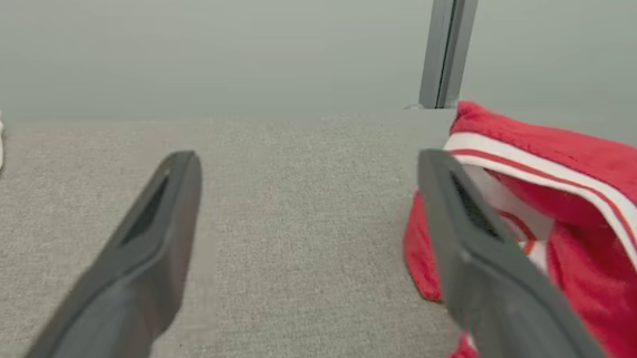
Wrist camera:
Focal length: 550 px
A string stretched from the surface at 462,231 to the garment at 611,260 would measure 15.8 centimeters.
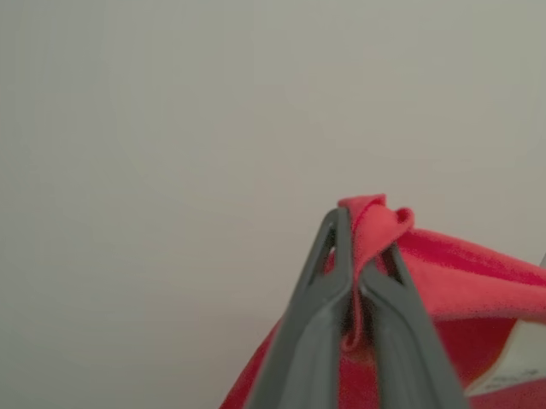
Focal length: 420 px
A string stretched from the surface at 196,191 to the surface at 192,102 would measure 5.5 centimeters.
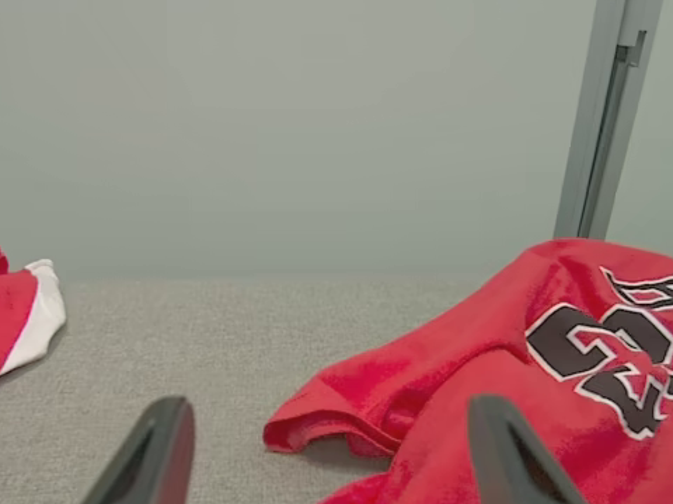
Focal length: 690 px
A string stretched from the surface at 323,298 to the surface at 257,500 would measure 18.6 centimeters.
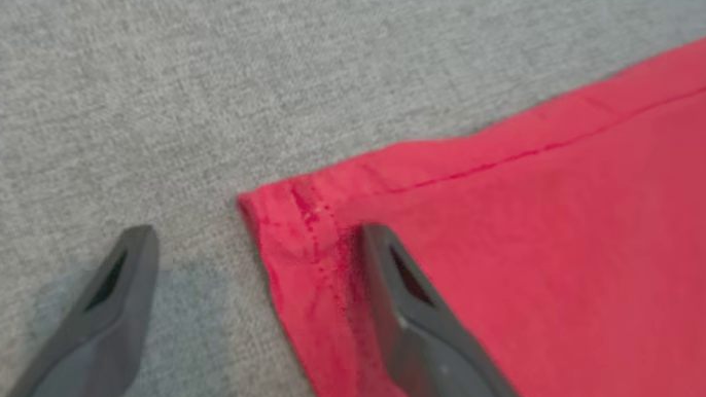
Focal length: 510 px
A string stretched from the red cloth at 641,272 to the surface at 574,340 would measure 2.6 centimeters.
